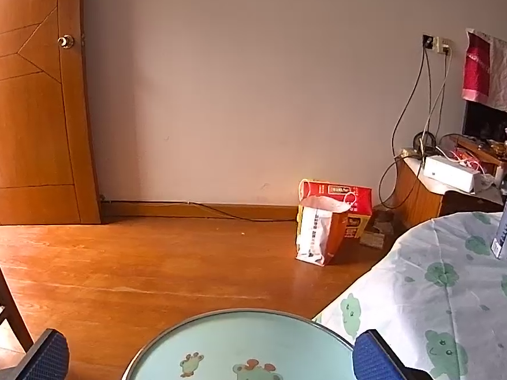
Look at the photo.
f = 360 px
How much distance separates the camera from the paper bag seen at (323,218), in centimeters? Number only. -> 141.8
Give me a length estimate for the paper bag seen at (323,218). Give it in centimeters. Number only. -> 29.6
